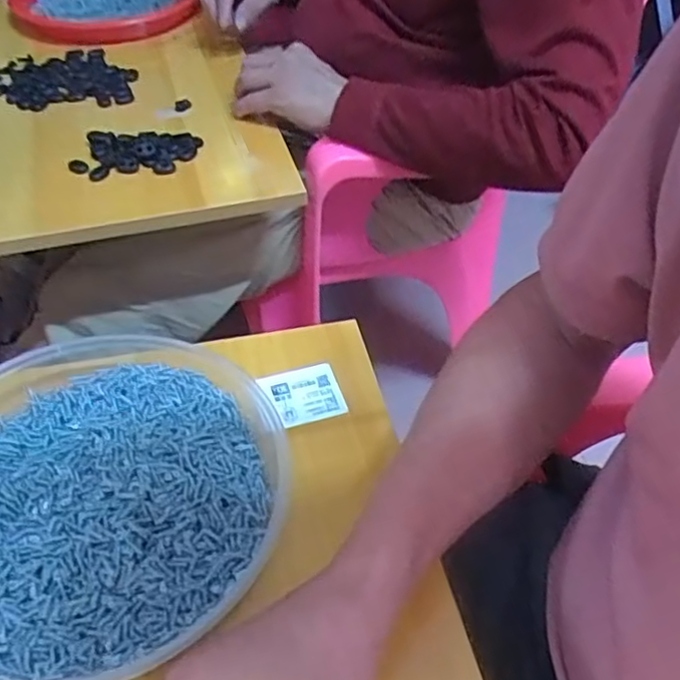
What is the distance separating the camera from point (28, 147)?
2.238 feet

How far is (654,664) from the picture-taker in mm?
280

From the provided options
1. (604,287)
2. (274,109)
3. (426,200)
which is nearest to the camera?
(604,287)

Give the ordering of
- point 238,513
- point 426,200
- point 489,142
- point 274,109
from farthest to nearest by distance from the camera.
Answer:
point 426,200
point 274,109
point 489,142
point 238,513

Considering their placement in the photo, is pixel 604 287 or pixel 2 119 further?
pixel 2 119

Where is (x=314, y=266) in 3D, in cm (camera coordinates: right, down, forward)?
(-3.1, -9.0, 82.4)

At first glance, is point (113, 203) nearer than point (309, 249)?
Yes

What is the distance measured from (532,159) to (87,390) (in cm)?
45.2

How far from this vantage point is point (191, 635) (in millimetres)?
320

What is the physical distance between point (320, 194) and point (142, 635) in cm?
50.5

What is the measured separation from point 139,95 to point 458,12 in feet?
1.204

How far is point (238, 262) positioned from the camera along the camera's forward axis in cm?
78.4

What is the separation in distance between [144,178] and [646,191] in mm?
510

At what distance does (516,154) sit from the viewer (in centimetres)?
63.7

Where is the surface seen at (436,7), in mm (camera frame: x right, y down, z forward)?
(99, -339, 692)

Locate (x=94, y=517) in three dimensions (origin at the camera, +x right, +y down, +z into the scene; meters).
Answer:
(-0.137, 0.099, 0.370)

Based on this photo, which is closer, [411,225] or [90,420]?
[90,420]

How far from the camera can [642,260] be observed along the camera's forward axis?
28.8cm

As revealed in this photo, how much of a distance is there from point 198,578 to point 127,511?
56 millimetres

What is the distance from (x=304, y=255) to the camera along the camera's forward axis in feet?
2.625

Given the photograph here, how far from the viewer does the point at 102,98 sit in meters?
0.779

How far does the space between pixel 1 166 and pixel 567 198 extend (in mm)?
541

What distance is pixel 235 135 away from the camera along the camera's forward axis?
0.747 metres
